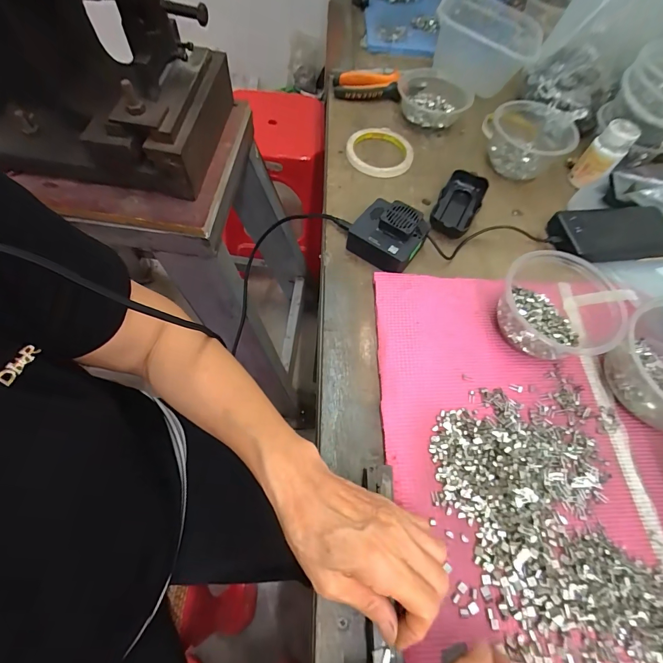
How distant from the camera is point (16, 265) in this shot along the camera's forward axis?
166 mm

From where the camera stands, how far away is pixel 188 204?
500mm

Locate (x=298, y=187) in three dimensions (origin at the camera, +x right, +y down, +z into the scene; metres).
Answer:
(-0.089, -0.383, 0.953)

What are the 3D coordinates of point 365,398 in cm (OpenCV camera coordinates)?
(3.4, 6.8, 36.2)

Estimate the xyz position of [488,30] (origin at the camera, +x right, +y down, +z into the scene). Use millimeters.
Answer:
(290, -556, 661)

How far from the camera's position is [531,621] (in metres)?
0.273

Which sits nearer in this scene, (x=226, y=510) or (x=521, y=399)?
(x=521, y=399)

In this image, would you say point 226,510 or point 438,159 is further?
point 438,159

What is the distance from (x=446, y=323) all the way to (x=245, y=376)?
22.1 centimetres

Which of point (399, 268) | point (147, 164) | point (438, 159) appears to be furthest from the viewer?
point (438, 159)

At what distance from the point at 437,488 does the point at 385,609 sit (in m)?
0.106

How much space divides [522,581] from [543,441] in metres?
0.118

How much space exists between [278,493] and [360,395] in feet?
0.452

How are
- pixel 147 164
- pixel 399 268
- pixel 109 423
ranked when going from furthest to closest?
pixel 147 164
pixel 399 268
pixel 109 423

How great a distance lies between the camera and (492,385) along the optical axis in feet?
1.189

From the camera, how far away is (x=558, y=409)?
0.356 m

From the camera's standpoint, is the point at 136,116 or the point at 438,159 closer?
the point at 136,116

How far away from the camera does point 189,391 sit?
1.006 feet

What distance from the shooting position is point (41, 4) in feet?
1.224

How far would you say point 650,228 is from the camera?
46.0 centimetres

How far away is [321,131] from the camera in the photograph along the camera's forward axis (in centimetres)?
85.7

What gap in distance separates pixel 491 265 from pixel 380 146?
242mm

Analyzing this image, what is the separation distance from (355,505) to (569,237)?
424 mm
